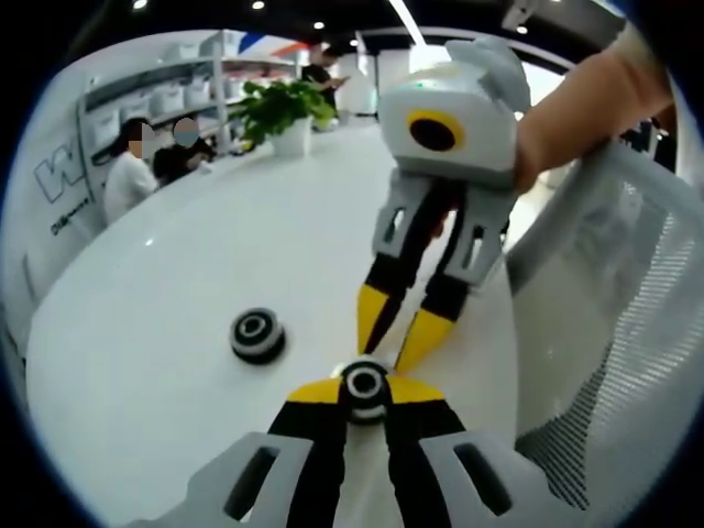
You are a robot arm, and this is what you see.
1. how far the spot at <188, 331> from the spot at <295, 375>
Measure in centimeters. Format: JSON
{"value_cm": 12.1}
2. Depth to the spot at <175, 248>, please. Measure in centimeters. Format: JSON
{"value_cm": 29.6}
3. What's the depth to the spot at <371, 153>? Measure in centimeters. Format: JSON
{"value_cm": 65.3}
4. What is the distance between the spot at <307, 117> and the spot at <342, 389>, measured point to point? Measure in centimeters. Format: JSON
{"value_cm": 80.6}
5. If I drew a straight line from the spot at <175, 248> to the spot at <371, 153>, how long would it be? Measure in centimeters. Format: JSON
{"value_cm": 58.7}
6. Of the spot at <307, 117> and the spot at <231, 155>, which one is farther from the camera? Format: JSON
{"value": "spot at <231, 155>"}
7. Estimate depth: the spot at <188, 331>. Measure in centimeters. Format: JSON
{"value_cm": 17.2}
8. What's the distance to the spot at <295, 375> from the camera position? Measure in centimeters. Format: JSON
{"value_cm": 14.6}
